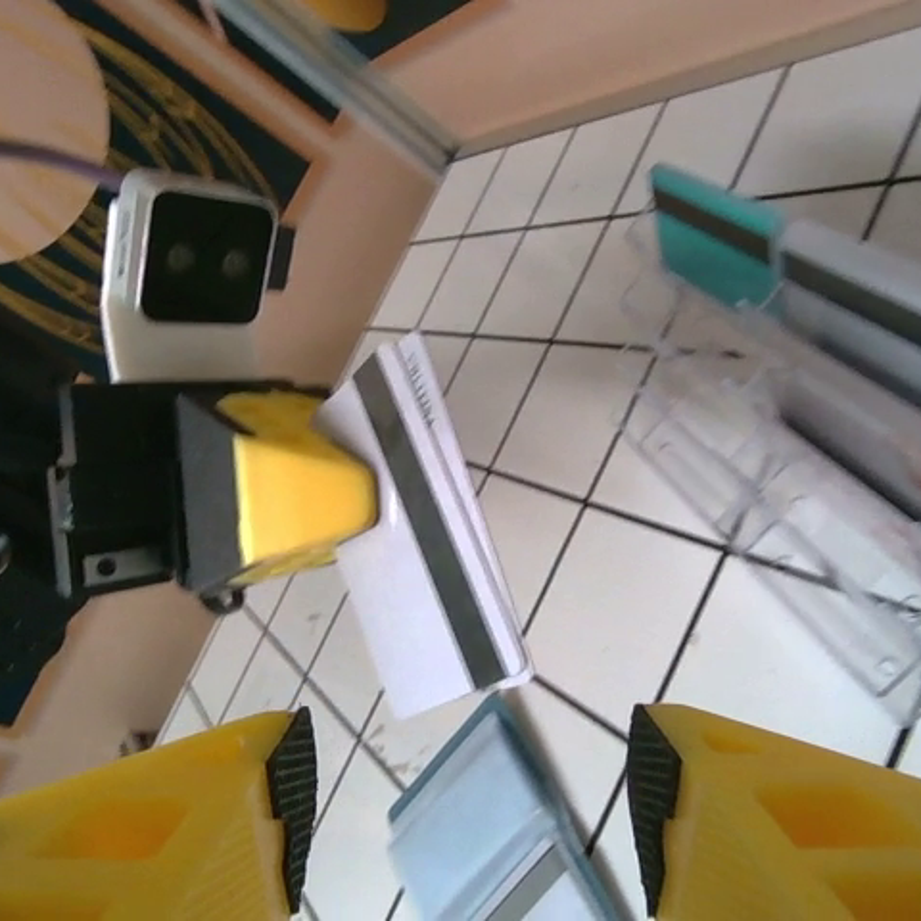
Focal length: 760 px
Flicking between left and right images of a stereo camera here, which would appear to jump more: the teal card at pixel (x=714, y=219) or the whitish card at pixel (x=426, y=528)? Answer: the whitish card
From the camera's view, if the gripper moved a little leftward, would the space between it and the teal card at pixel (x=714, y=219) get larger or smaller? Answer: larger
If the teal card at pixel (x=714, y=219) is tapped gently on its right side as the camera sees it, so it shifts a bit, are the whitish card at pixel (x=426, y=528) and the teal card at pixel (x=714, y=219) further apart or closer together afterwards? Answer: closer together
